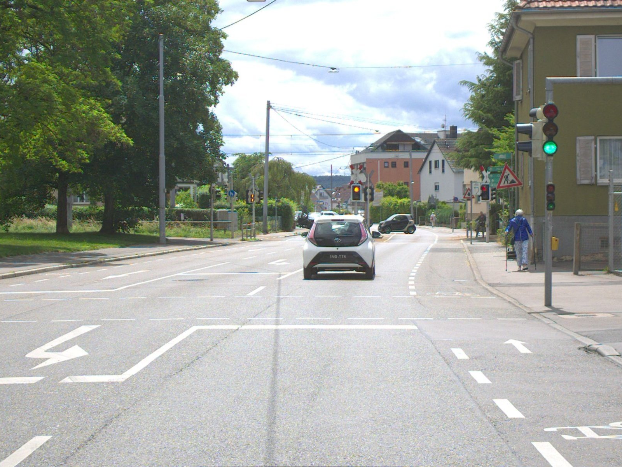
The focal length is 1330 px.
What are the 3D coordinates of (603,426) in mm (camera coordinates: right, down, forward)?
(2143, 1408, 9795)

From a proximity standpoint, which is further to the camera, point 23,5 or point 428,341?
point 23,5

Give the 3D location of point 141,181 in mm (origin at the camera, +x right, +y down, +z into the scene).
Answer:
(-8536, -2575, 66888)

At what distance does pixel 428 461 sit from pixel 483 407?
2.47m

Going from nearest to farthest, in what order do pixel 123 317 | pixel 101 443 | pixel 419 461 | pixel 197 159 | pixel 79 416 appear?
pixel 419 461
pixel 101 443
pixel 79 416
pixel 123 317
pixel 197 159

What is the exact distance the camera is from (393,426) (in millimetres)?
9857

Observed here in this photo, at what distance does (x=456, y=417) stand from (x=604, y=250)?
27.1m

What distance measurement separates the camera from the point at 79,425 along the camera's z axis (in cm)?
1005

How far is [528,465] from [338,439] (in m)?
1.48

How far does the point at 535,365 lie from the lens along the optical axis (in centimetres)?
1383

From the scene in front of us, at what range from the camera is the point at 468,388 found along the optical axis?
12.0m

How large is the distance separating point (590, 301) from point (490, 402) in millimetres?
13392

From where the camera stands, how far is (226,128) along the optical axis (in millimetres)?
71174

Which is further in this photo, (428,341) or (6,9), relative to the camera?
(6,9)

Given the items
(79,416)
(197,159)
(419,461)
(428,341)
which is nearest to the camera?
(419,461)

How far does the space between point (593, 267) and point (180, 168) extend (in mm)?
40344

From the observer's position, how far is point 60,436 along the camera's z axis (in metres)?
9.44

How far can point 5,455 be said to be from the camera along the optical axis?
873 cm

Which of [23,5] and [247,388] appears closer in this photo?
[247,388]

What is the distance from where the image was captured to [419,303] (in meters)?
23.9

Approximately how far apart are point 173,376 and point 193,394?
1423 mm

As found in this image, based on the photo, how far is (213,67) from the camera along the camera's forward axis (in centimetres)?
6870

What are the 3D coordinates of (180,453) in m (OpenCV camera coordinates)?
(-0.86, 1.44, 8.80)
